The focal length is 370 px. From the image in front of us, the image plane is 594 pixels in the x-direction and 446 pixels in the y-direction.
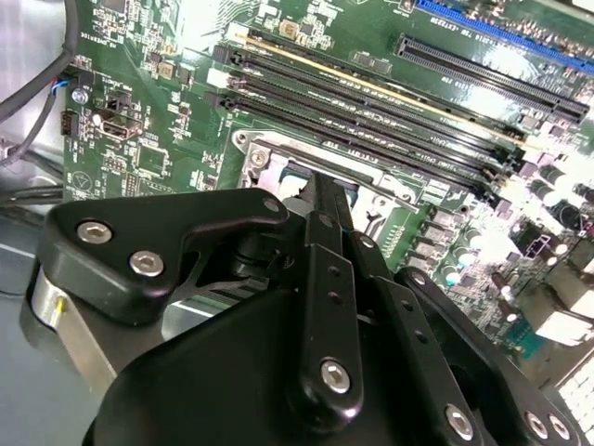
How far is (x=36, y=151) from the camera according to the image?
23.2 cm

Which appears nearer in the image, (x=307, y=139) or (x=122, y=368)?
(x=122, y=368)

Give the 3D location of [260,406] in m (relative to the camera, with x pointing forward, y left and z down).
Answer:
(0.061, 0.006, 0.031)

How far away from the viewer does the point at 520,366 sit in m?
0.231

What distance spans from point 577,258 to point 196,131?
21.7 centimetres

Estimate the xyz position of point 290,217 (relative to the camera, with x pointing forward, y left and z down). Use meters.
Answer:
(0.121, 0.002, -0.001)

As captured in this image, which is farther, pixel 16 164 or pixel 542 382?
pixel 16 164

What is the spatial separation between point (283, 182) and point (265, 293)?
0.376ft

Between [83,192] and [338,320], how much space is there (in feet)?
0.667

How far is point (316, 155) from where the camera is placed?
193 mm

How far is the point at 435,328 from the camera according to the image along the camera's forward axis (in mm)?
106

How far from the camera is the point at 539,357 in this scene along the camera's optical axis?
220mm

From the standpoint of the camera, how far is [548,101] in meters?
0.164

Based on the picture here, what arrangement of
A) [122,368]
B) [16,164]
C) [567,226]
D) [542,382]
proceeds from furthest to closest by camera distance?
[16,164] > [542,382] > [567,226] > [122,368]

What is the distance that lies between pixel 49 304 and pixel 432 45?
0.171m

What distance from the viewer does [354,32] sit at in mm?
166

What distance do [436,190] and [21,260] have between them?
10.13 inches

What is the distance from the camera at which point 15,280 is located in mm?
220

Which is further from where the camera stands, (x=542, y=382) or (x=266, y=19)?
(x=542, y=382)

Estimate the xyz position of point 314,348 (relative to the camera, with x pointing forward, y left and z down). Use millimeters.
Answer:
(66, -3, 23)

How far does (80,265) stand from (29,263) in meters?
0.214

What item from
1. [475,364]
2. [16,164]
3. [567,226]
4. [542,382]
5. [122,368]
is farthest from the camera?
[16,164]

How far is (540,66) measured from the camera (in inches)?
6.45
